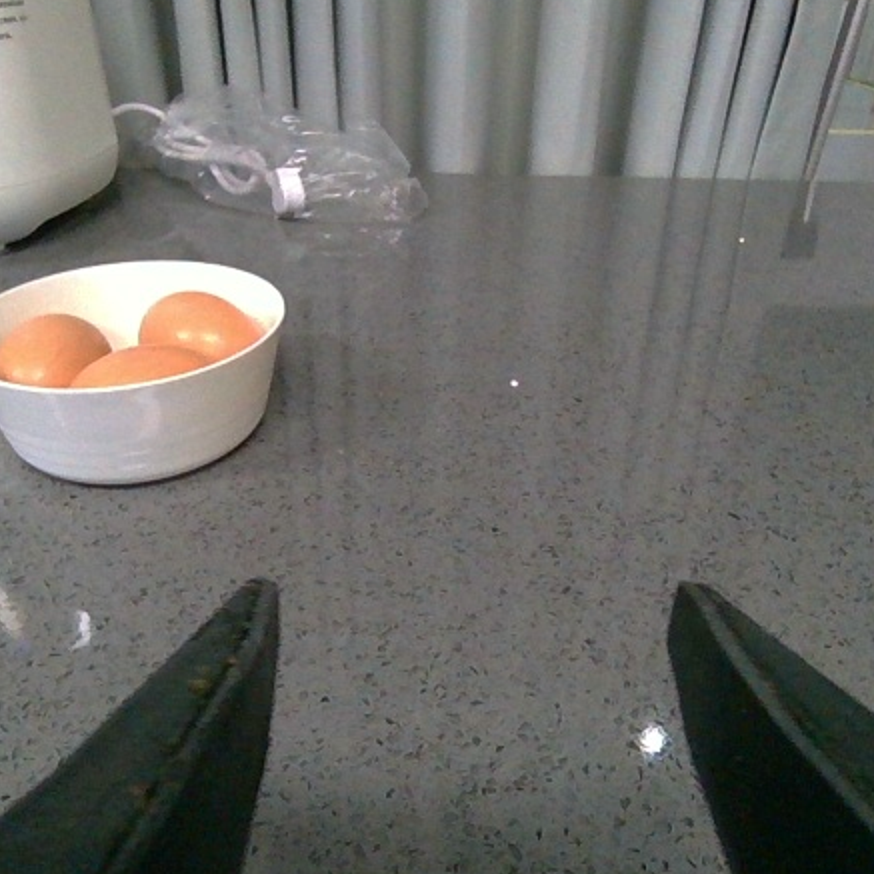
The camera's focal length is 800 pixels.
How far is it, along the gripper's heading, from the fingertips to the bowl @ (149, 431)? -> ~0.15 m
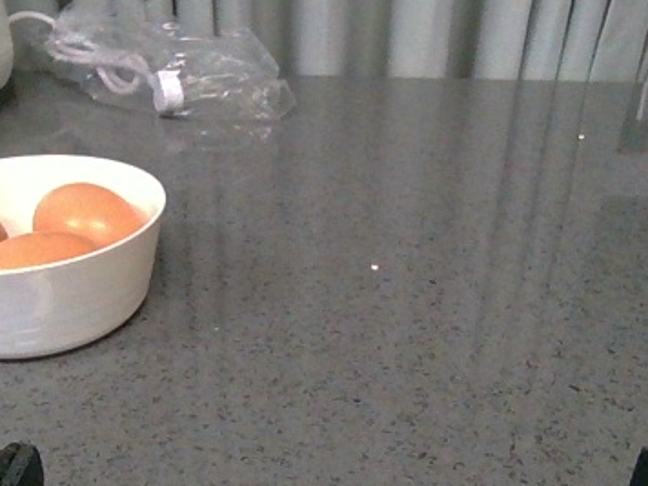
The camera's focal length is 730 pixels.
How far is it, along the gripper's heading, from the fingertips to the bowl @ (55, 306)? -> ~0.15 m
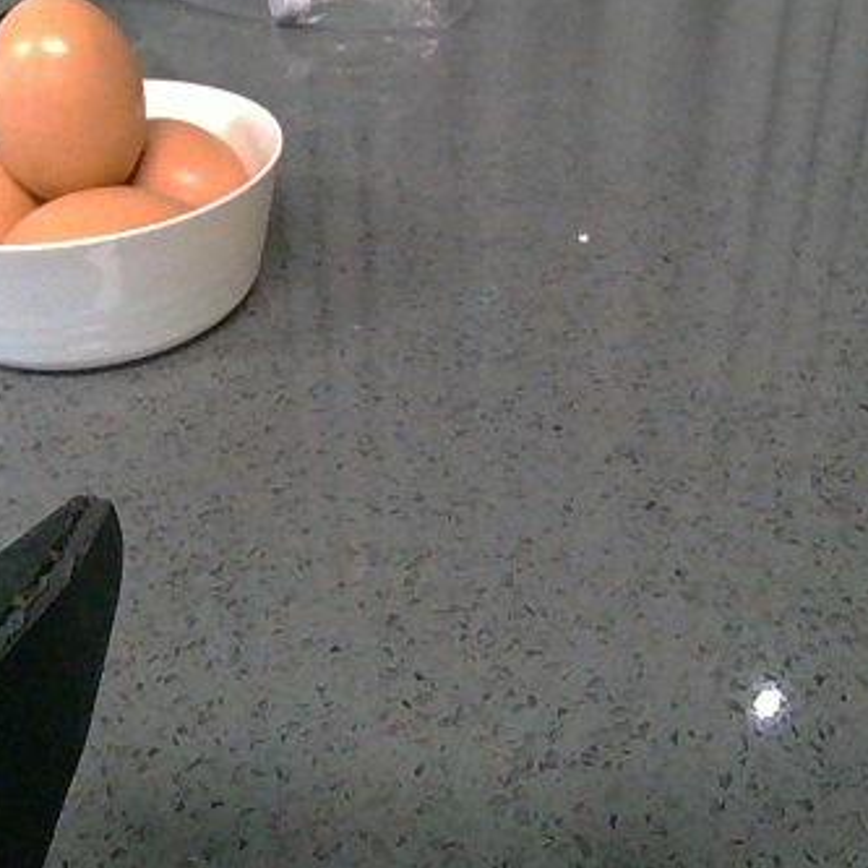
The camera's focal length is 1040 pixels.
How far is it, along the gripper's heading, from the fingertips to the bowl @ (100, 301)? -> ~0.15 m
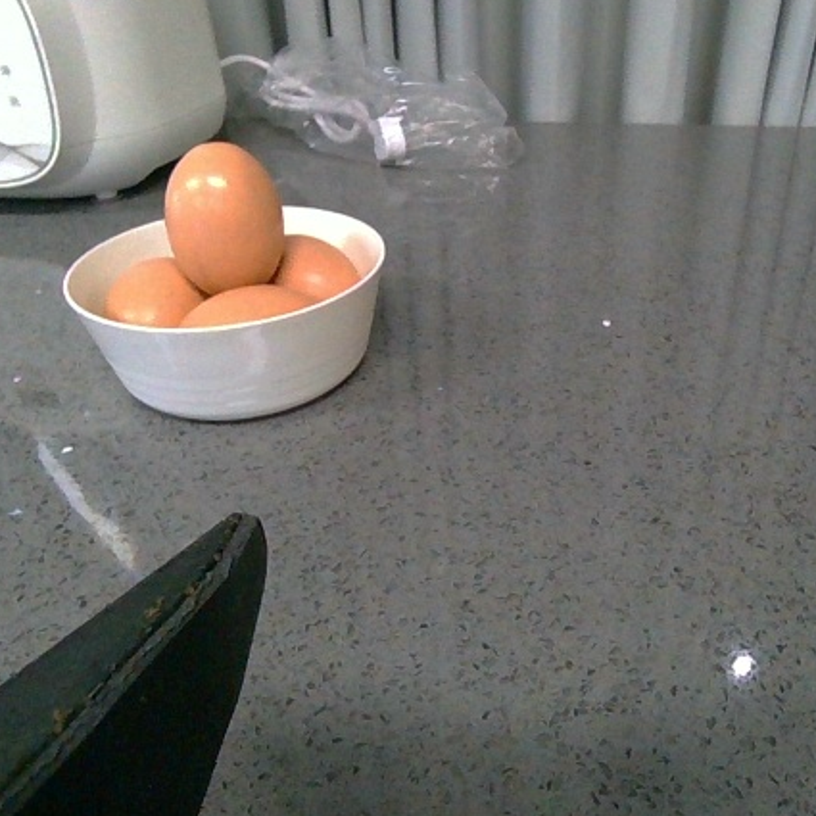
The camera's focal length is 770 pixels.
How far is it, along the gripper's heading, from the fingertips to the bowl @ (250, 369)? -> ~0.15 m
